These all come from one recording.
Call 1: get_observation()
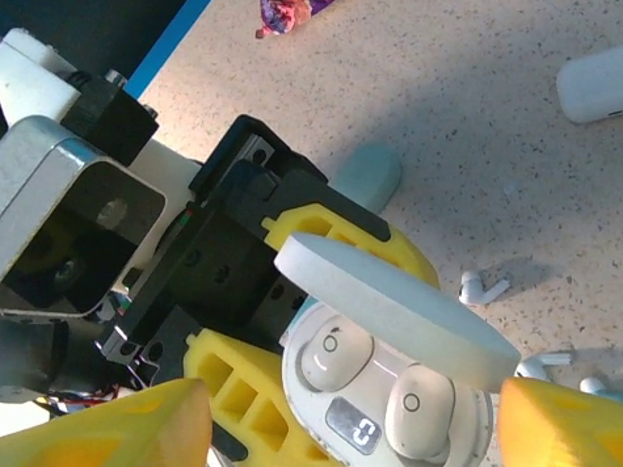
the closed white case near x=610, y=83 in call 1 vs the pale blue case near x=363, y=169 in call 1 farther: The pale blue case
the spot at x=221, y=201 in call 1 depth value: 17 cm
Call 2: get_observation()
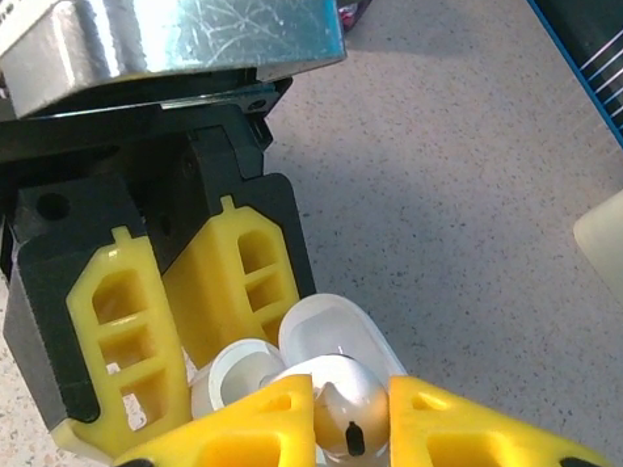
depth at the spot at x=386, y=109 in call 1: 42 cm
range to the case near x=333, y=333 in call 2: 12 cm
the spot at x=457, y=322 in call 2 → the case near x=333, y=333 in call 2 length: 30 cm
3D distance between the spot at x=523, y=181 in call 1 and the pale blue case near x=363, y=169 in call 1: 11 cm
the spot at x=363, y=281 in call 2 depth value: 39 cm
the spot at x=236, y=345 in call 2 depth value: 12 cm
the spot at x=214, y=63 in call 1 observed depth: 57 cm
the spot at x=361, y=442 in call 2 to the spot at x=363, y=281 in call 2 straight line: 30 cm
